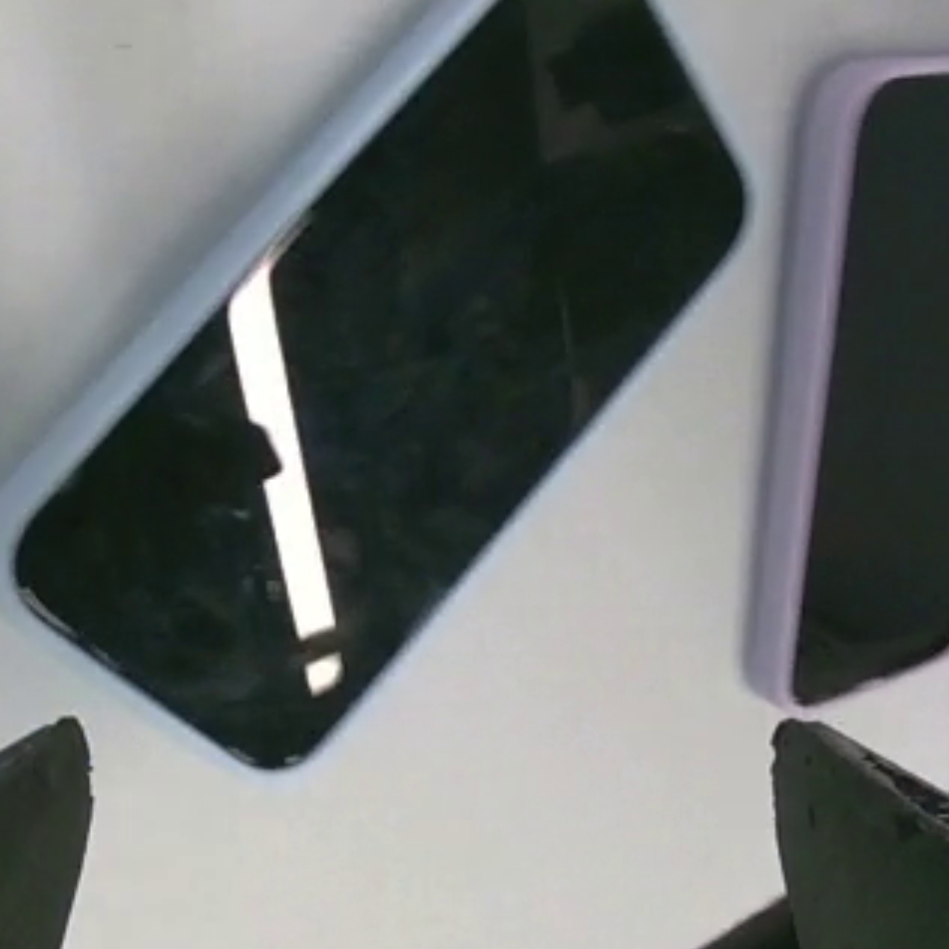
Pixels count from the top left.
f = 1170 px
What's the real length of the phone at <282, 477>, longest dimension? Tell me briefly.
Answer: At its longest, the phone at <282, 477> measures roughly 14.7 centimetres.
